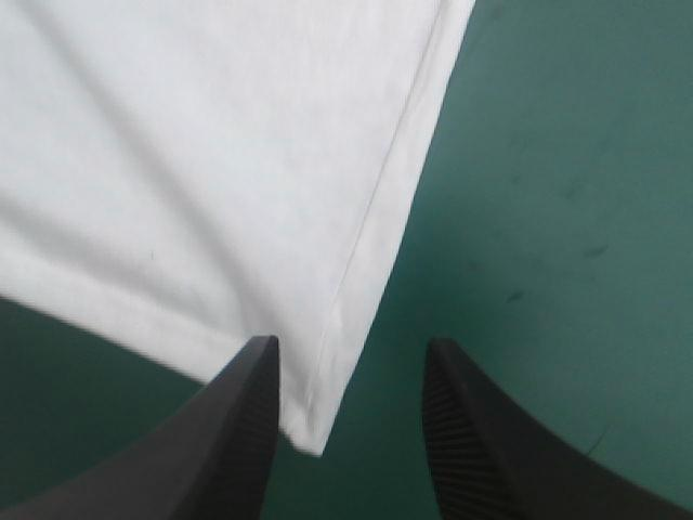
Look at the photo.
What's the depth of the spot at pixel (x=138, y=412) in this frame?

216 millimeters

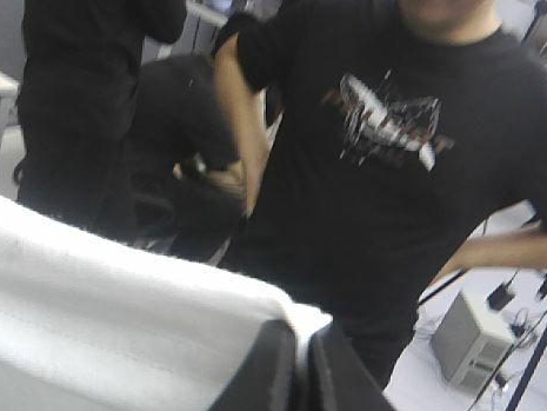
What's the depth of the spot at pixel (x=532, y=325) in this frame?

2701 millimeters

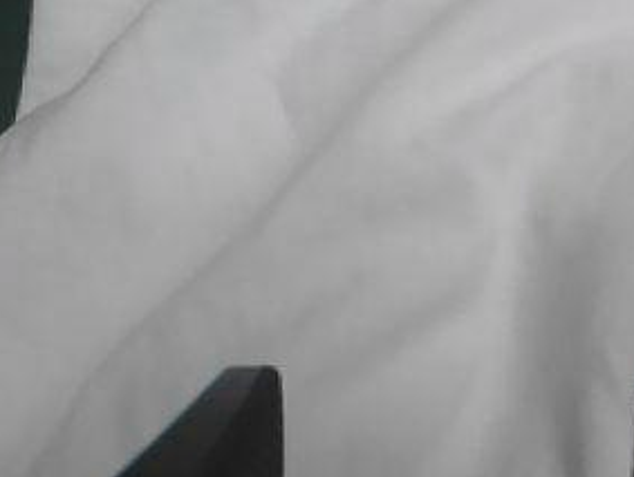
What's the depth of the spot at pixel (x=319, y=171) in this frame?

189 millimeters

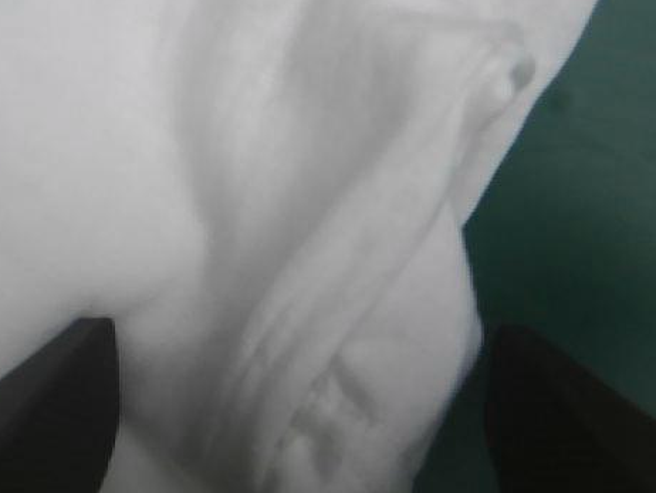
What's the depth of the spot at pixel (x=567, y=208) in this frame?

127 millimeters

